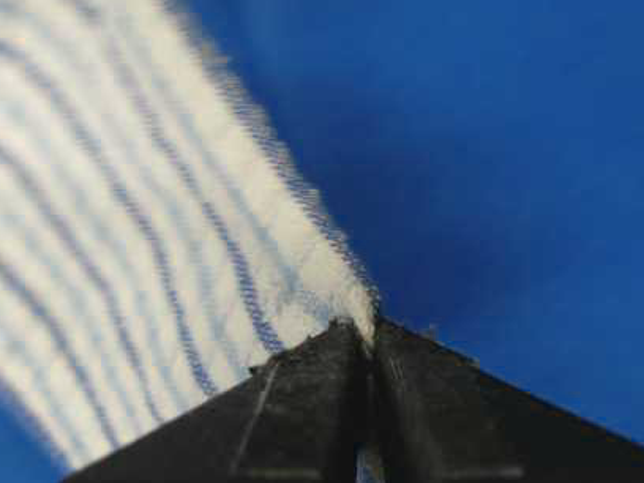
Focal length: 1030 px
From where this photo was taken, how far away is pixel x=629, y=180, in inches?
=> about 13.6 in
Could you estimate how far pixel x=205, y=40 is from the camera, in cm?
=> about 35.0 cm
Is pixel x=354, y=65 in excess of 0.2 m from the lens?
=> yes
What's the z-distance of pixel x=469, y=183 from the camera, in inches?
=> about 13.4 in
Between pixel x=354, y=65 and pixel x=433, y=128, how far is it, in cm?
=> about 3.5 cm
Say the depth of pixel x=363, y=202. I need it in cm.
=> about 33.5 cm
